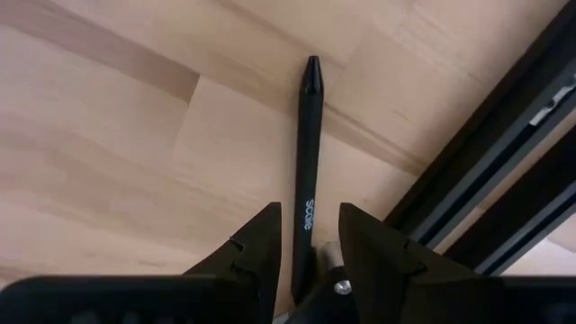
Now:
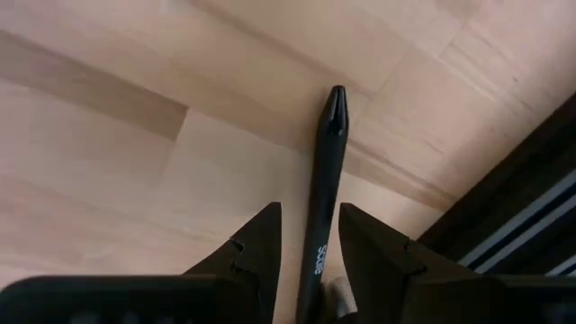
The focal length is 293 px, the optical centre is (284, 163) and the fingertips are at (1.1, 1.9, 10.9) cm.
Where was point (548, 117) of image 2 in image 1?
[495, 87]
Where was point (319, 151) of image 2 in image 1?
[301, 114]
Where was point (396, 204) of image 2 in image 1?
[375, 168]
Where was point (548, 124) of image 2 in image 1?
[493, 94]
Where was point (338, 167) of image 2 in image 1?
[317, 128]
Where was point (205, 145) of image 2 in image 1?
[212, 107]
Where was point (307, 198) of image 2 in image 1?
[295, 156]
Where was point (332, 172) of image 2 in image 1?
[310, 131]
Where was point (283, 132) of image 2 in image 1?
[273, 97]
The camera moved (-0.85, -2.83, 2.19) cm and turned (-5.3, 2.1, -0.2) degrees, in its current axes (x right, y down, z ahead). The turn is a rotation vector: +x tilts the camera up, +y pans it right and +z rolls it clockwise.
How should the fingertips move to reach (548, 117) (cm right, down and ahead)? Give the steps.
Same point in image 1: (495, 87)
Lens distortion: small
Without the rotation = (495, 87) rotated by (5.3, -2.1, 0.2) degrees = (485, 60)
Parallax in x = 485 - 548 = -63 px
Pixels from centre = 485 - 284 = 201 px
Depth = (focal length * move right - pixels from centre * move ahead) / parallax = (293 * (-0.85) - 201 * 2.19) / (-63) = (-249.05 - 440.19) / (-63) = -689.24 / (-63) = 10.9 cm
Right of the camera = (x - centre x) * depth / focal length = (548 - 284) * 10.9 / 293 = 9.8 cm
Down from the camera = (y - centre y) * depth / focal length = (117 - 163) * 10.9 / 293 = -1.7 cm
Offset = (right, down, depth) - fingertips = (9.8, -1.7, 10.9) - (1.1, 1.9, 10.9) = (8.7, -3.6, 0.0) cm
Would the fingertips close on that exact spot? no
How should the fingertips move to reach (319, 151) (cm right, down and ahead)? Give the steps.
Same point in image 1: (301, 114)
Lens distortion: small
Without the rotation = (301, 114) rotated by (5.3, -2.1, 0.2) degrees = (291, 86)
Parallax in y = 86 - 151 = -65 px
Pixels from centre = 86 - 163 = -77 px
Depth = (focal length * move down - pixels from centre * move ahead) / parallax = (293 * (-2.83) - (-77) * 2.19) / (-65) = (-829.19 - (-168.63)) / (-65) = -660.56 / (-65) = 10.2 cm
Right of the camera = (x - centre x) * depth / focal length = (319 - 284) * 10.2 / 293 = 1.2 cm
Down from the camera = (y - centre y) * depth / focal length = (151 - 163) * 10.2 / 293 = -0.4 cm
Offset = (right, down, depth) - fingertips = (1.2, -0.4, 10.2) - (1.1, 1.9, 10.9) = (0.1, -2.3, -0.7) cm
Would the fingertips close on that exact spot? no
